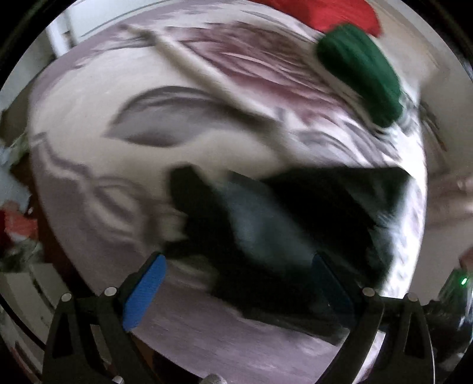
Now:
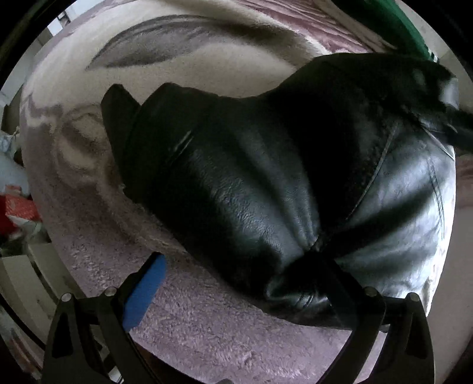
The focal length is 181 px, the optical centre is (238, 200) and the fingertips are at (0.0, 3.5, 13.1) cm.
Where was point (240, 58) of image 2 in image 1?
[237, 147]
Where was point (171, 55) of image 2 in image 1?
[181, 139]
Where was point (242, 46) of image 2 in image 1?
[238, 134]
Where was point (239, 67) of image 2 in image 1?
[236, 157]
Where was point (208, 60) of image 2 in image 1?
[211, 148]
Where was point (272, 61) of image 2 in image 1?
[262, 150]
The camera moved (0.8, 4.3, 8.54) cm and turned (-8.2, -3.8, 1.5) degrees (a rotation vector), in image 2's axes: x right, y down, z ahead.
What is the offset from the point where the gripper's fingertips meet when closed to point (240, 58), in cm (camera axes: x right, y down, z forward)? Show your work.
Match in image 1: (237, 147)
Lens distortion: too large to triangulate
Depth by eye ≈ 14.9 cm
Right of the camera ≈ 0.2 cm
Down from the camera ≈ -15.2 cm
Offset = (right, down, depth) - fingertips = (0.2, -15.2, 14.9) - (0.0, 3.5, 13.1) = (0.2, -18.7, 1.8) cm
Would closing now pinch that exact spot? no
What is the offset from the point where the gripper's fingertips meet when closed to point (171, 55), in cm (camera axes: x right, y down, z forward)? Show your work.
Match in image 1: (181, 139)
Lens distortion: too large to triangulate
Depth by eye ≈ 14.0 cm
Right of the camera ≈ -7.3 cm
Down from the camera ≈ -15.9 cm
Offset = (right, down, depth) - fingertips = (-7.3, -15.9, 14.0) - (0.0, 3.5, 13.1) = (-7.3, -19.4, 0.9) cm
Would closing now pinch that exact spot? no
